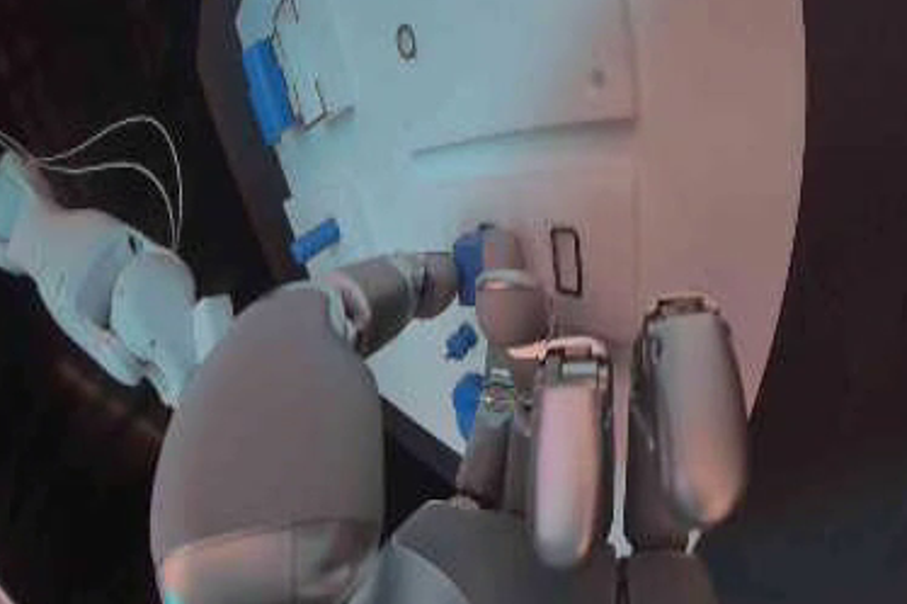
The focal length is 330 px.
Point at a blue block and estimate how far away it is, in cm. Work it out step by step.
Pixel: (265, 78)
Endpoints: (257, 44), (278, 136)
Apparent span = sqrt((278 - 257)^2 + (136 - 44)^2) = 94 px
Physical span ≈ 6.0 cm
Distance = focal length * physical span / apparent span = 330 * 6.0 / 94 = 21.1 cm
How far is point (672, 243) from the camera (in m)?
0.092
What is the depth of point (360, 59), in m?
0.153
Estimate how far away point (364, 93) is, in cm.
16.5
